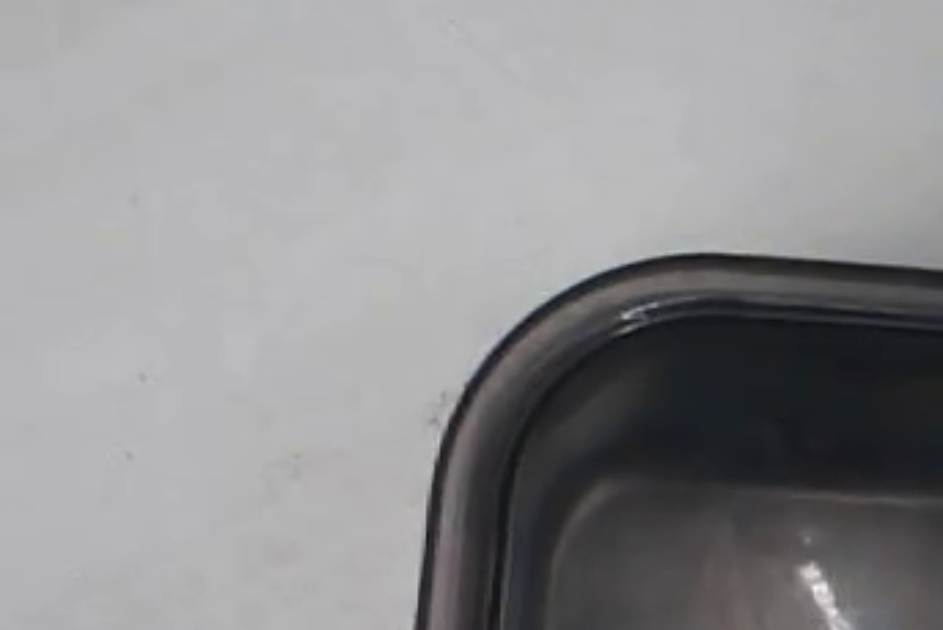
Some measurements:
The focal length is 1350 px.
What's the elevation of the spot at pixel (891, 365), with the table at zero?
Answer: About 56 millimeters
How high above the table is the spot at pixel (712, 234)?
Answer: About 0 millimeters
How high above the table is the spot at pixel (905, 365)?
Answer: About 57 millimeters
